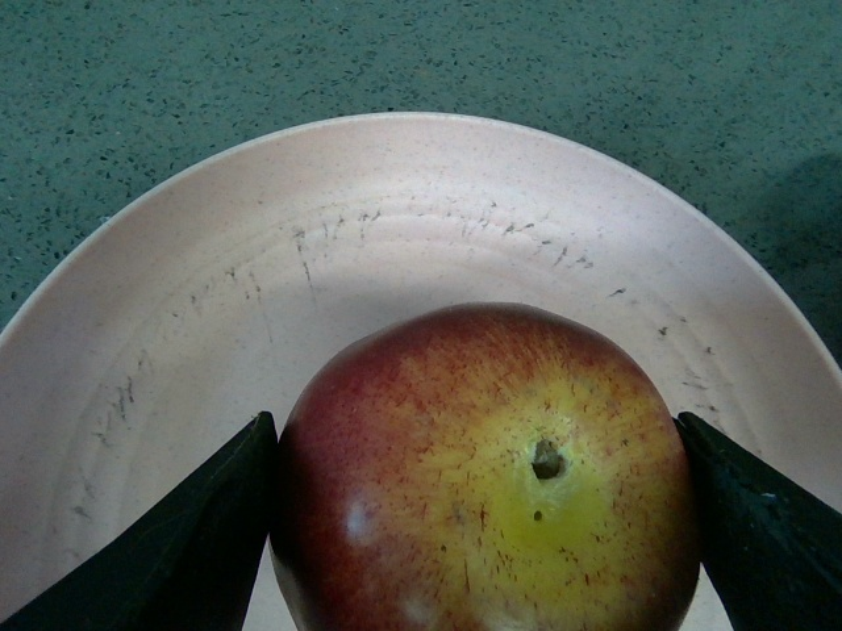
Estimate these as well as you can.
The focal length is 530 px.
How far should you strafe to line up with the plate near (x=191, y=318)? left by 7.5 cm
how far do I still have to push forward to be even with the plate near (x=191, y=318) 5.5 cm
